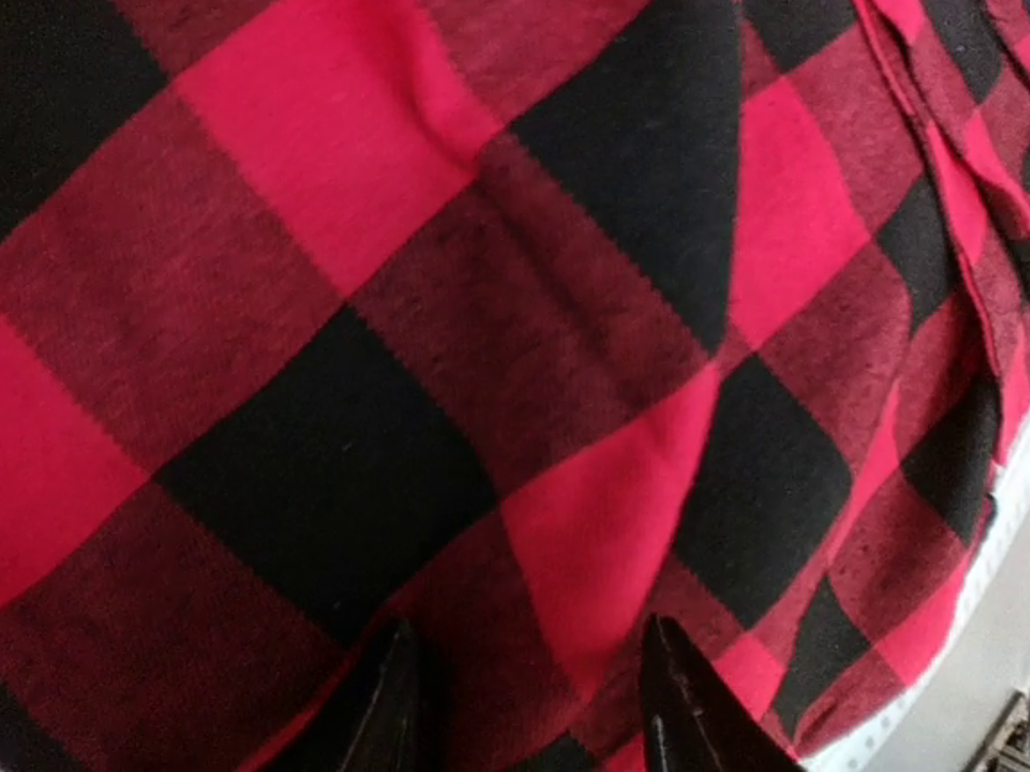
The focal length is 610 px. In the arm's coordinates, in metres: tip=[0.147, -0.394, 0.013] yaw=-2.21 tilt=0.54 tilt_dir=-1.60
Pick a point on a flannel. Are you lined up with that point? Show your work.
Flannel: pixel (523, 283)
Going straight down, the gripper lands at: (530, 643)
Error right in the image ≈ 0.000 m
Error up in the image ≈ 0.059 m
Image right, in the arm's axes = (cos(yaw), sin(yaw)) = (cos(-2.21), sin(-2.21)) = (-0.597, -0.803)
Image up, in the arm's axes = (-sin(yaw), cos(yaw)) = (0.803, -0.597)
Move = error right × image right + error up × image up = 0.000 × (-0.597, -0.803) + 0.059 × (0.803, -0.597) = (0.047, -0.035) m
Goal = tip + move = (0.147, -0.394) + (0.047, -0.035) = (0.194, -0.429) m
Distance to move = √(0.047² + (-0.035)²) = 0.059 m
Lined up (within 0.02 m)? 0.059 ≥ 0.02, so no
